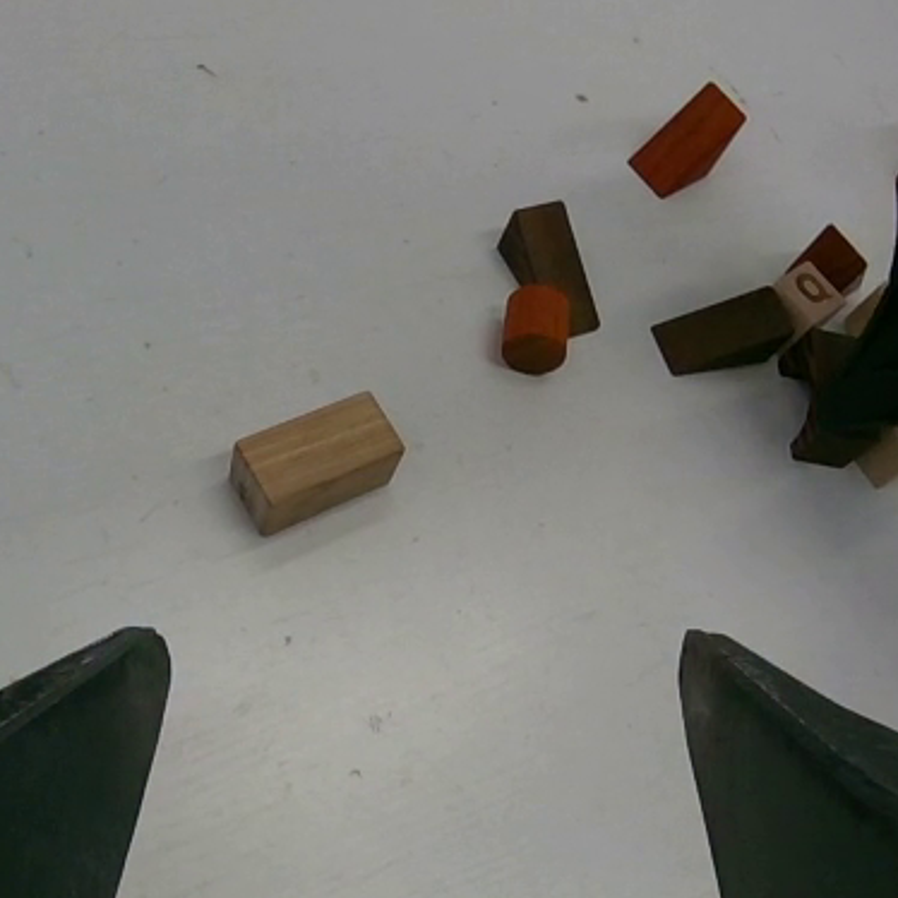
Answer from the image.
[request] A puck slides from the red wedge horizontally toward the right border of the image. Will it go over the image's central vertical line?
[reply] no
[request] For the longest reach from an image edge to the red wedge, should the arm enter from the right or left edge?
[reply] left
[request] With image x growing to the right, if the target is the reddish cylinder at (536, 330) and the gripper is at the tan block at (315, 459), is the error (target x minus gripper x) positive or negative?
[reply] positive
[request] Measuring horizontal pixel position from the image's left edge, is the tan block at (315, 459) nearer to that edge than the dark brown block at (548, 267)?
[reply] yes
